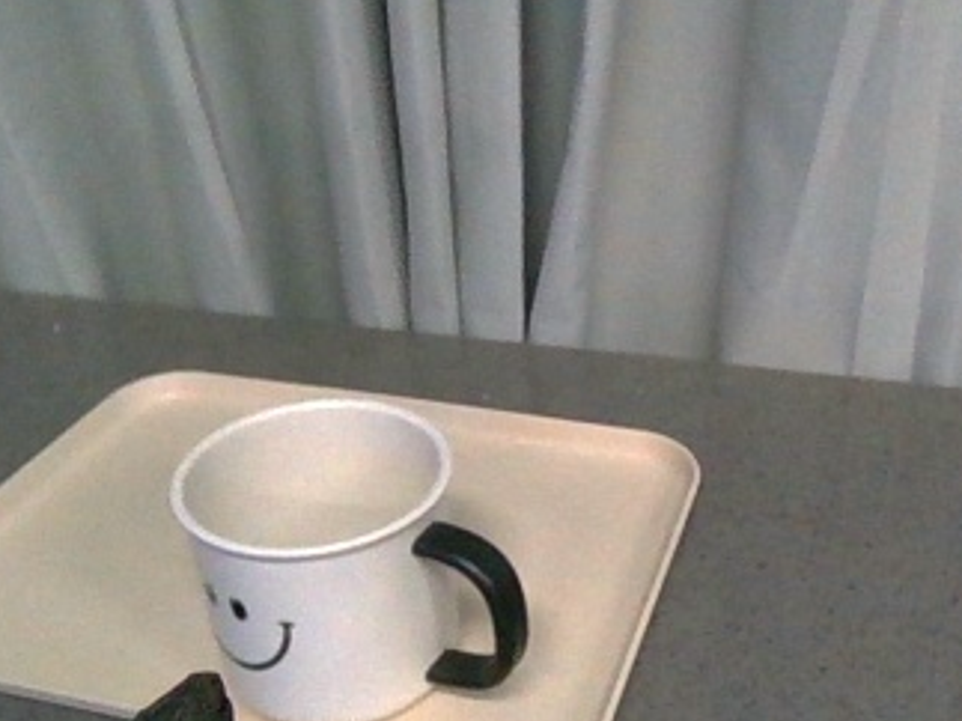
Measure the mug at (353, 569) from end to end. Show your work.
Real size ~ 12.1 cm
Opposite edges: (302, 404), (397, 712)
Apparent size = sqrt((397 - 302)**2 + (712 - 404)**2) = 322 px
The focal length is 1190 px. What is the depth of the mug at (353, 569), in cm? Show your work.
Distance from the camera = focal length * real size / apparent size = 1190 * 12.1 / 322 = 44.7 cm
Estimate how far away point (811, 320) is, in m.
0.62
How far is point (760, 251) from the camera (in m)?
0.61
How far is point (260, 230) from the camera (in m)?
0.71
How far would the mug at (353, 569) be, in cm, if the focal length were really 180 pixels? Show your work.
Distance from the camera = focal length * real size / apparent size = 180 * 12.1 / 322 = 6.8 cm
